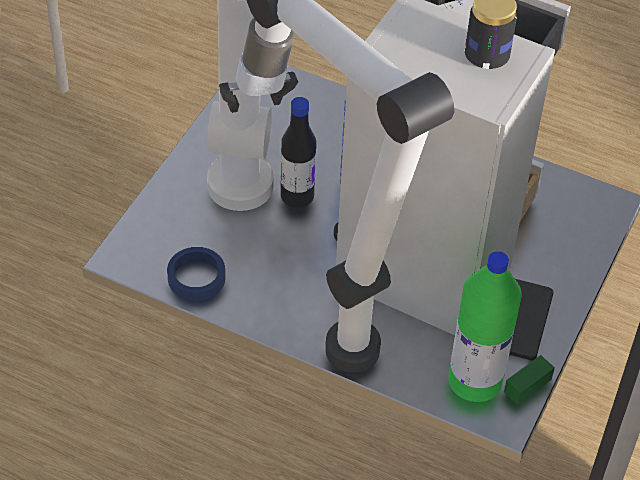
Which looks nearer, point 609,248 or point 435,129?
point 435,129

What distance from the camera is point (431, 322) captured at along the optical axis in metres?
2.55

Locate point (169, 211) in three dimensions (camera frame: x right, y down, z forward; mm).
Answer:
(-263, -50, 2693)

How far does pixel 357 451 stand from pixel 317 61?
126.0 cm

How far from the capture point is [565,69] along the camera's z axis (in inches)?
168.65

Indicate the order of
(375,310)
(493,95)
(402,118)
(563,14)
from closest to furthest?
(402,118)
(493,95)
(563,14)
(375,310)

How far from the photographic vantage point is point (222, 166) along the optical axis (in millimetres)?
2667

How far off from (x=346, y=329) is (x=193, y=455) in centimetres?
113.3

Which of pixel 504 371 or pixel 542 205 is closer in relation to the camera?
pixel 504 371

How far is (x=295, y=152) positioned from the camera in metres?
2.60

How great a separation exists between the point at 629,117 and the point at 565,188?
4.896 feet

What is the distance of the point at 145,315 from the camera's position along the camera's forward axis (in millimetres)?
3703

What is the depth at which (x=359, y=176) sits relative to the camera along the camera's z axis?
7.797 ft

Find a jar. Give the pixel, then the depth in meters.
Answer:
(490, 32), 2.153 meters

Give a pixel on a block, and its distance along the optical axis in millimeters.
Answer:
[529, 379], 2450 millimeters

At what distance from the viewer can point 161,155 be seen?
4.03 m

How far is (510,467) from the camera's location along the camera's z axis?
3.47m

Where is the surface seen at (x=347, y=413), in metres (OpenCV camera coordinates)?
(0.063, 0.400, 3.544)

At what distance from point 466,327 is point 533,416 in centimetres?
22.0
